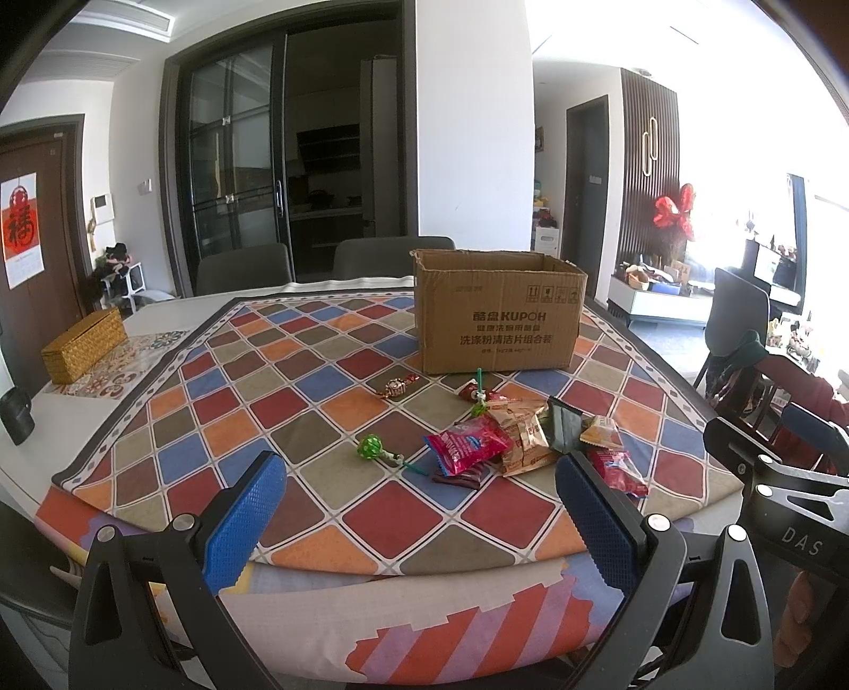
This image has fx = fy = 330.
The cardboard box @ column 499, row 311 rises 6.0 inches from the table.
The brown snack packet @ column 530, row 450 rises 1.9 inches from the table.
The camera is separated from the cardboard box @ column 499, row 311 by 16.3 inches.
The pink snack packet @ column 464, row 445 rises 1.5 inches from the table.
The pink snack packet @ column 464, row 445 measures 1.7 inches across.
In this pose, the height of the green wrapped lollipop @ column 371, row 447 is 0.9 inches.
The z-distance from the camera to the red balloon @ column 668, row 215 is 76.8 inches.
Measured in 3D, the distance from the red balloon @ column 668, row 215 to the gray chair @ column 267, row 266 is 114.9 inches.
